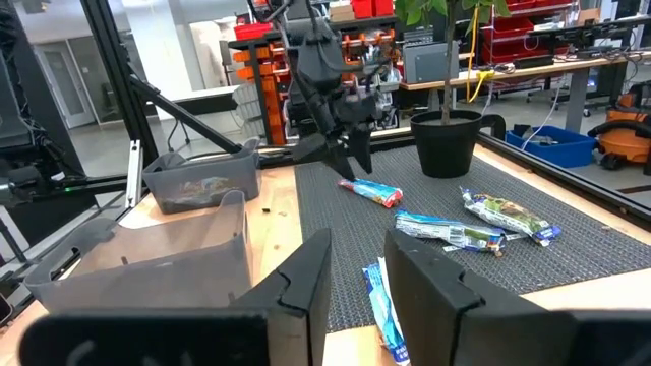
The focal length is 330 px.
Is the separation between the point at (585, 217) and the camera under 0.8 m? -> Yes.
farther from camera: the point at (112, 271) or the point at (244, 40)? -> point at (244, 40)
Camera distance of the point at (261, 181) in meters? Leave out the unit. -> 0.697
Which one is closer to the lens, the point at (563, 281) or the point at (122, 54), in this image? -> point at (563, 281)
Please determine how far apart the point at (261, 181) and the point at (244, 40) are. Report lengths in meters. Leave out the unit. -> 2.376
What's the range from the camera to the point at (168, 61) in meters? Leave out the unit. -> 4.184
